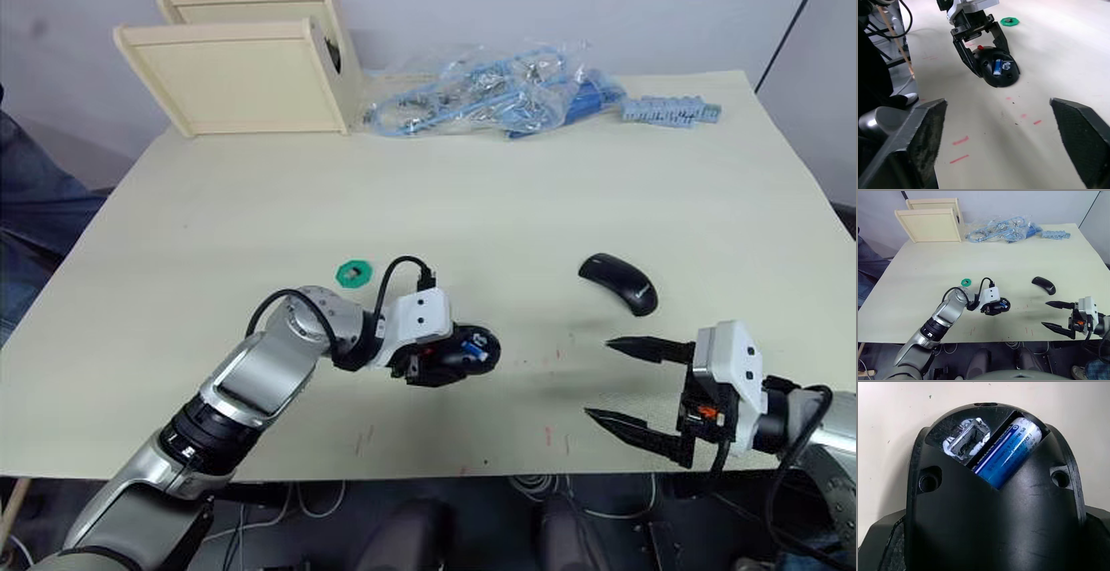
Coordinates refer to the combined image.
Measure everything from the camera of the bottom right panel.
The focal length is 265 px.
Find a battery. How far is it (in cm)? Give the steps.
Position in the image: (1007, 450)
Opposite edges: (996, 441), (1022, 462)
Size in pixels = √((1022 − 996)² + (462 − 441)²) = 33 px
Actual size ≈ 1.1 cm
Depth = focal length × actual size ÷ size in pixels = 265 × 1.1 ÷ 33 = 8.8 cm
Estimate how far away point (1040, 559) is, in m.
0.077
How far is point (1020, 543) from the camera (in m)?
0.078
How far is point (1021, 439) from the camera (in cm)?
8.6
